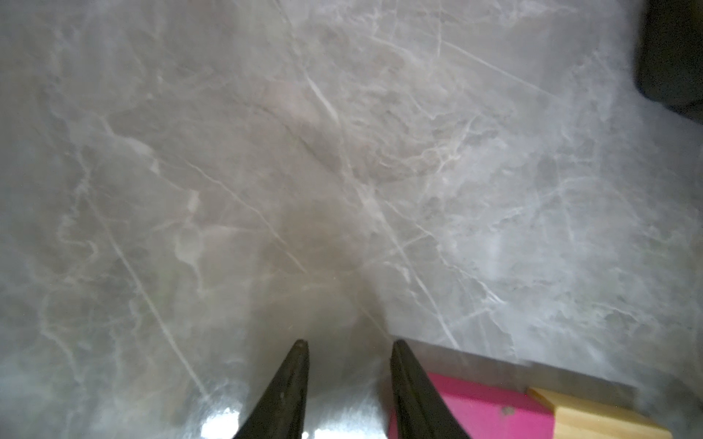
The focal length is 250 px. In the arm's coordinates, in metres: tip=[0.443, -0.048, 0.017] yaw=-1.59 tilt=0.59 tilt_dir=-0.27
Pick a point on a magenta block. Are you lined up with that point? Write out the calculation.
Magenta block: at (496, 413)
Spot straight below the gripper: (347, 349)
Gap right in the picture ≈ 0.057 m
Gap up in the picture ≈ -0.022 m
Picture right, in the arm's axes = (cos(yaw), sin(yaw)) = (cos(-1.59), sin(-1.59)) = (-0.019, -1.000)
Picture up, in the arm's axes = (-sin(yaw), cos(yaw)) = (1.000, -0.019)
Move = gap right × picture right + gap up × picture up = 0.057 × (-0.019, -1.000) + (-0.022) × (1.000, -0.019) = (-0.023, -0.057) m
Goal = tip + move = (0.443, -0.048) + (-0.023, -0.057) = (0.420, -0.105) m
Length of the move = √((-0.023)² + (-0.057)²) = 0.061 m
Lined up (within 0.02 m)? 0.061 ≥ 0.02, so no
